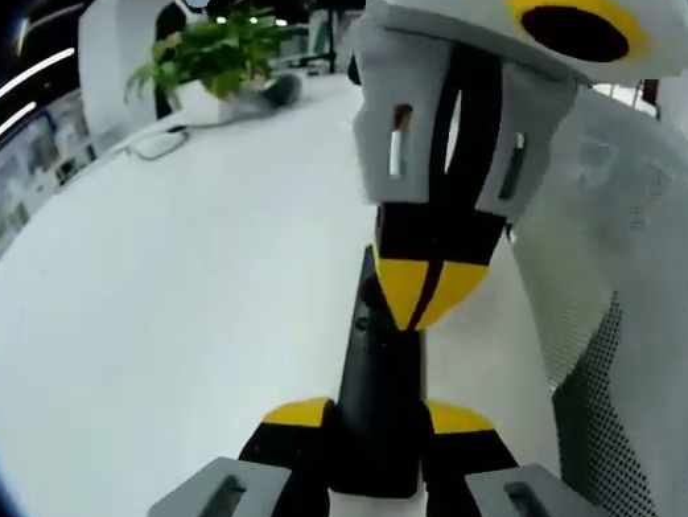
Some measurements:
The range from the camera to the surface at (x=314, y=31) is 156.4 cm.
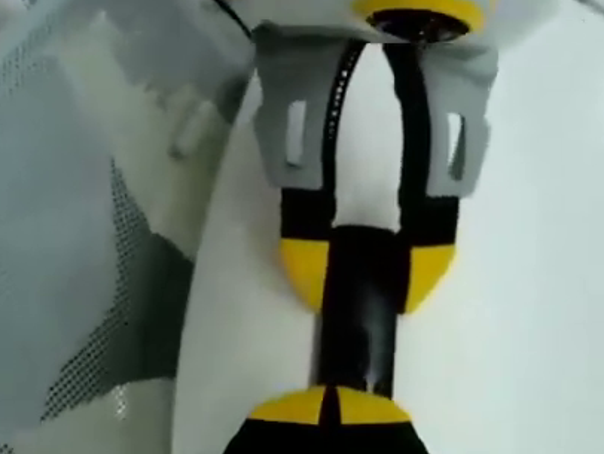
The range from the camera to the surface at (x=445, y=146) is 11.5 cm.
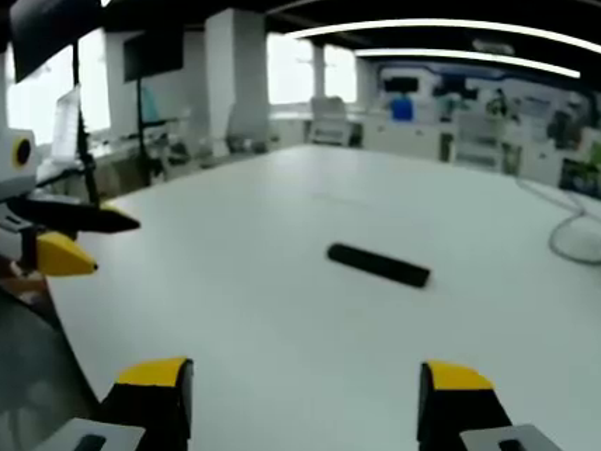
The range from the camera to the surface at (x=353, y=224) is 53.5 cm.
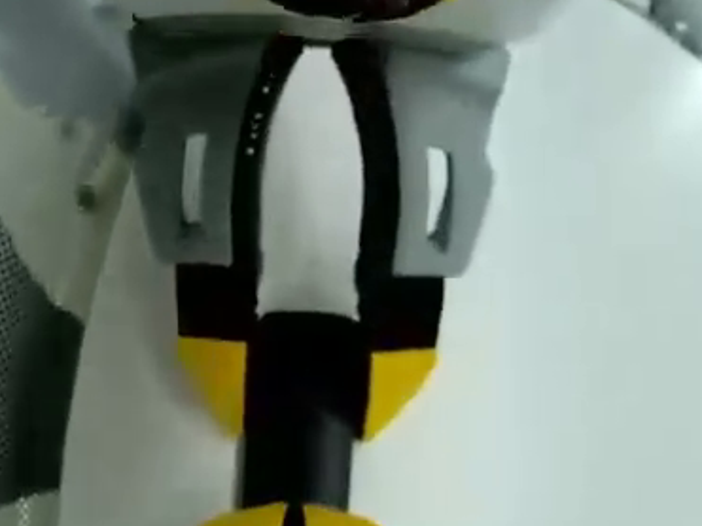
The range from the camera to the surface at (x=231, y=263) is 10.5 cm.
